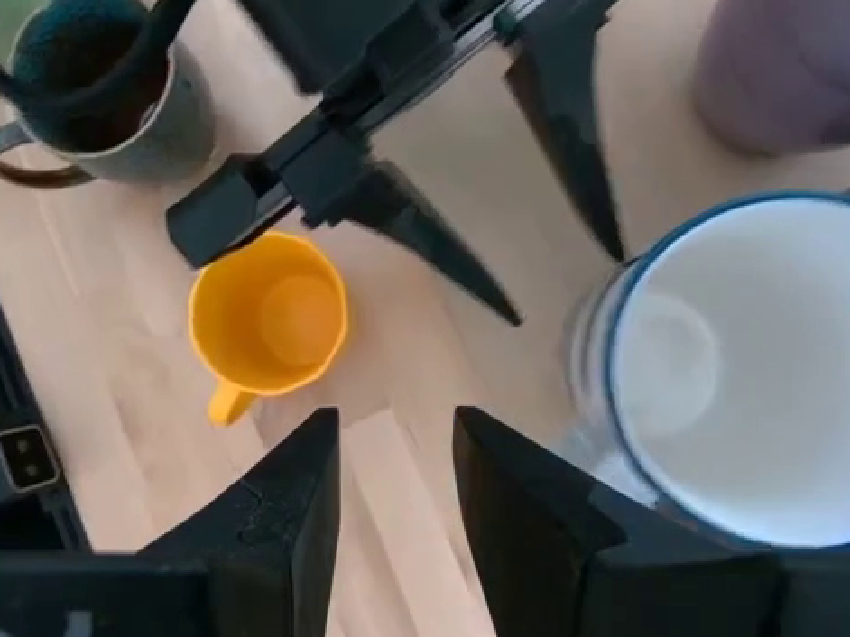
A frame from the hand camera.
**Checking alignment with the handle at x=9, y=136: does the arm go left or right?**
Left.

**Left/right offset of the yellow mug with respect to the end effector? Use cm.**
Left by 6.5cm.

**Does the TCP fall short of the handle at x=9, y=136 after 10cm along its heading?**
Yes.

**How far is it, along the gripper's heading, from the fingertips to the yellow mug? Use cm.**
29.3cm.

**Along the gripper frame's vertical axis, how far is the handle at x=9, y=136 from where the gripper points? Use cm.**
Up by 4.0cm.

